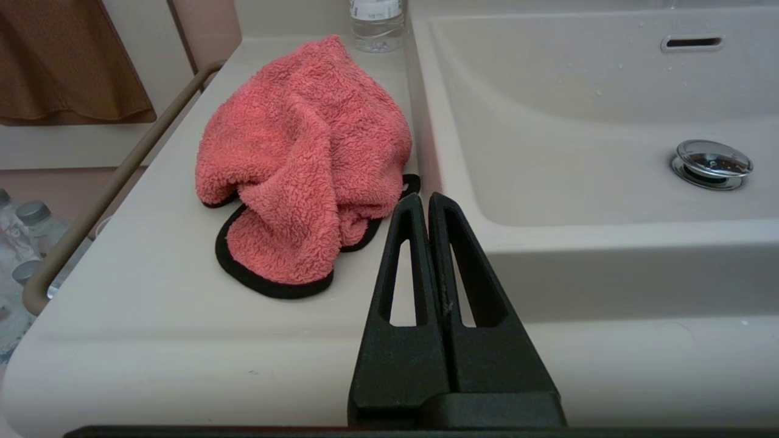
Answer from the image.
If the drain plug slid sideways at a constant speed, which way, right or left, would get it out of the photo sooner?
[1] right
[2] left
1
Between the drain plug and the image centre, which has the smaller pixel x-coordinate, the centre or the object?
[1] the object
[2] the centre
2
